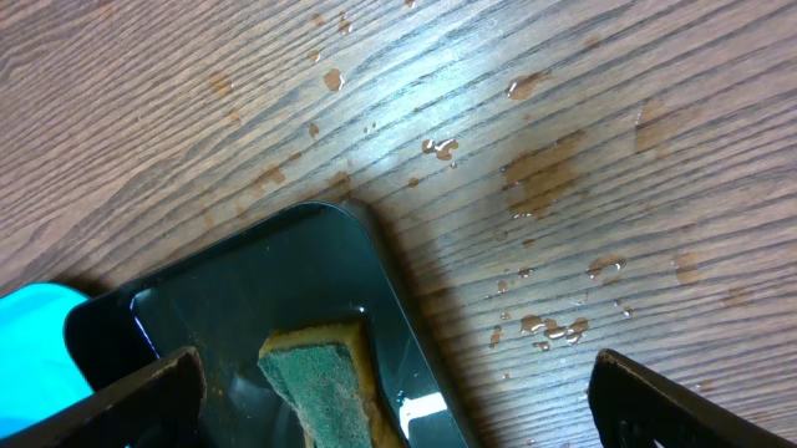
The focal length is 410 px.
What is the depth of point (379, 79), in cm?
19.0
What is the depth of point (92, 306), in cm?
22.0
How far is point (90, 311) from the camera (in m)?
0.223
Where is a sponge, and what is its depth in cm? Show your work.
Pixel: (318, 386)
Edges: (290, 406), (377, 377)
Span in the image = √((377 − 290)² + (406 − 377)²) = 92 px
Actual span ≈ 4.9 cm
Distance = focal length × actual span / span in the image = 410 × 4.9 / 92 = 21.8 cm
